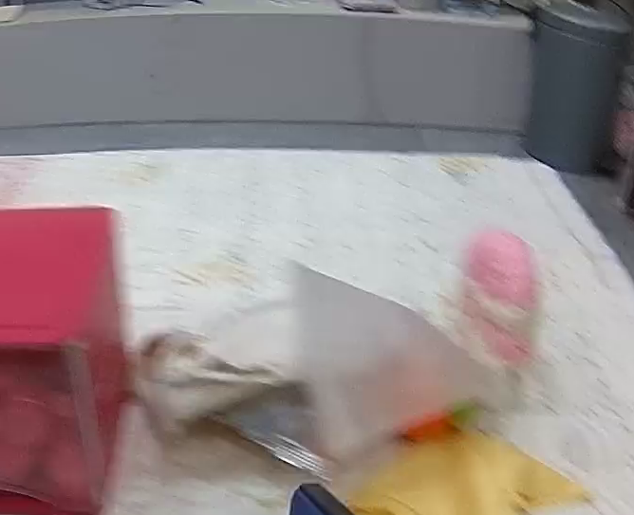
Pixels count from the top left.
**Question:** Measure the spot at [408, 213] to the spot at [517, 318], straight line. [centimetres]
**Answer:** 24.6 centimetres

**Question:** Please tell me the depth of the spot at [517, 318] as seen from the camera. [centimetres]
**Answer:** 40.0 centimetres

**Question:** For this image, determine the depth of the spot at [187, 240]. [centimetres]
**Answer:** 57.2 centimetres

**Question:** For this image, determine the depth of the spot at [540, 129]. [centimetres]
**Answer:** 178.1 centimetres

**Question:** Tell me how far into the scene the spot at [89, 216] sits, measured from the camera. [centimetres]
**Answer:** 36.0 centimetres

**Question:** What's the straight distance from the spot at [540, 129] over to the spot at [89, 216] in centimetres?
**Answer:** 161.9 centimetres

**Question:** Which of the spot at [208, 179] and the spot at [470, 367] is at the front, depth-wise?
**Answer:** the spot at [470, 367]

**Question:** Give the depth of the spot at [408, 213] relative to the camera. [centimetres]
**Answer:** 63.3 centimetres

